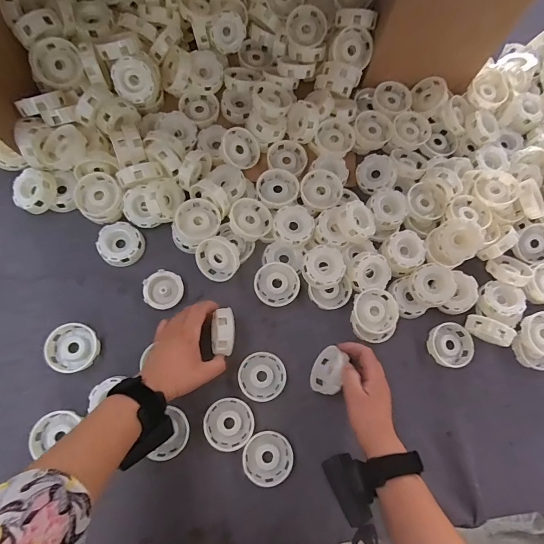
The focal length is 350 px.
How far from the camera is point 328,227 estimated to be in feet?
1.797

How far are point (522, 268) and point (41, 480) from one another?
26.82 inches

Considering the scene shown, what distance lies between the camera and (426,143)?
629 millimetres

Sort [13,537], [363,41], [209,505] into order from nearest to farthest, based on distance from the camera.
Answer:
1. [13,537]
2. [209,505]
3. [363,41]

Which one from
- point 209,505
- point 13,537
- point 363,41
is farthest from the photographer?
point 363,41

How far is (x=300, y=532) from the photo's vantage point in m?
0.453

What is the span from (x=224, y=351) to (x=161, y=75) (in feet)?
1.551

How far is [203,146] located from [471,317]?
0.503 metres

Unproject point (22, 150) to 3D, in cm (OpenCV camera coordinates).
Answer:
(-36.5, -17.8, 52.3)

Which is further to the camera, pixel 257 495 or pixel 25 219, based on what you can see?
pixel 25 219

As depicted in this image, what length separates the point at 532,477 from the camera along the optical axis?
1.781 ft

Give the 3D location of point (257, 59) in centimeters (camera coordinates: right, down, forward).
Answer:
(-2.6, -39.0, 65.8)

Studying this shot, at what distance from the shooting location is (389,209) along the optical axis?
0.581 metres

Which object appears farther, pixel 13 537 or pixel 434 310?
pixel 434 310

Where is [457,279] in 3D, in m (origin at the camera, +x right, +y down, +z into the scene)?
(0.280, 0.012, 0.532)

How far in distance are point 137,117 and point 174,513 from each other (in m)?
0.582

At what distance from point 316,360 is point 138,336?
26.6 centimetres

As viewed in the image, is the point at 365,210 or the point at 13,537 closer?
the point at 13,537

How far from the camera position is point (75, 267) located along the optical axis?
21.29 inches

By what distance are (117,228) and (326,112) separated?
0.385m

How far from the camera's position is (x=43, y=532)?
25.7 centimetres

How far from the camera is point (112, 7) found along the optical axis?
1.932 feet

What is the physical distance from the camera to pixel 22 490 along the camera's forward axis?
268mm
